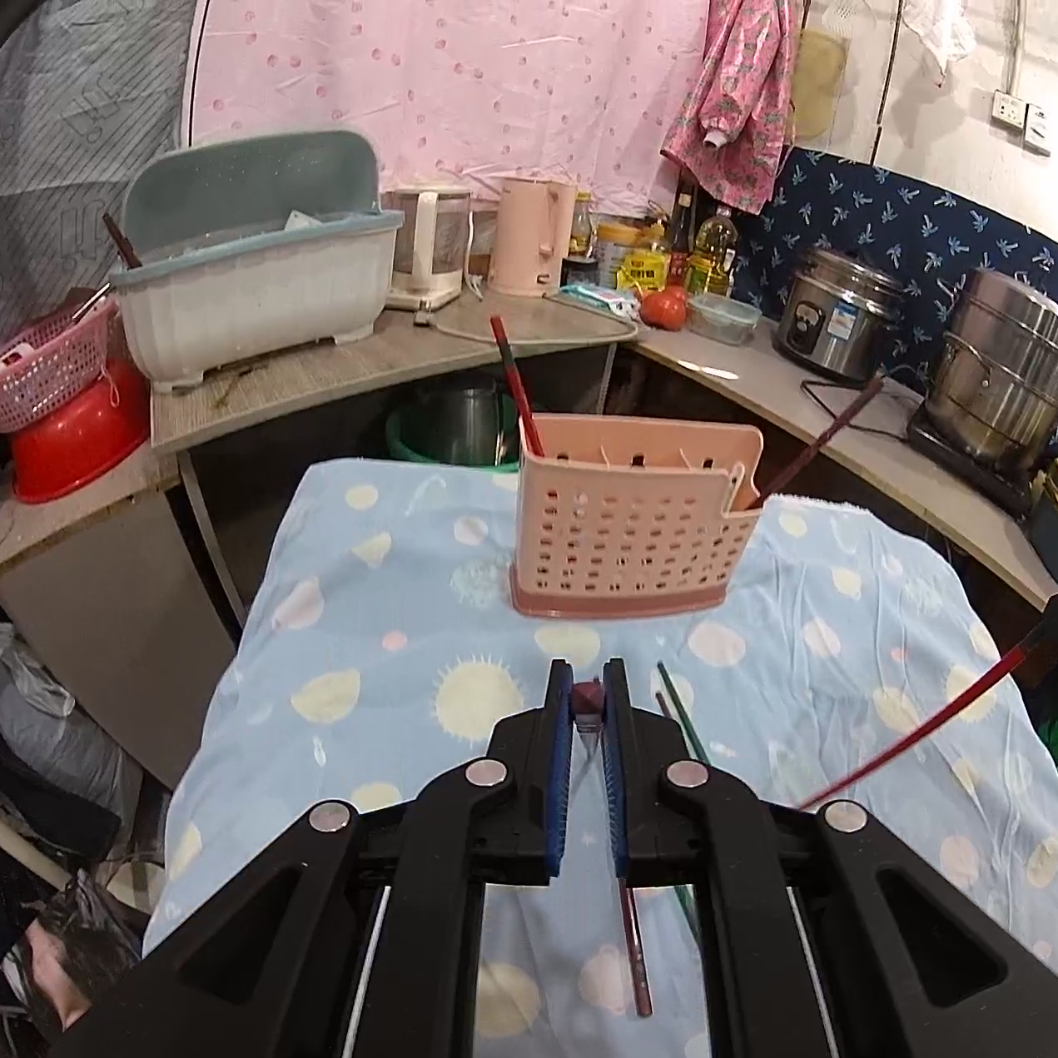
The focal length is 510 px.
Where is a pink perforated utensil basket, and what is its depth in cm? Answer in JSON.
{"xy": [629, 520], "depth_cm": 35.3}
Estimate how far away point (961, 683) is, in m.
0.39
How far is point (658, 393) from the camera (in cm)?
104.6
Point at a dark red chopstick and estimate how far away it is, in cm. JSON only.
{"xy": [495, 320], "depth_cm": 31.7}
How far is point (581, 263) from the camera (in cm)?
104.5
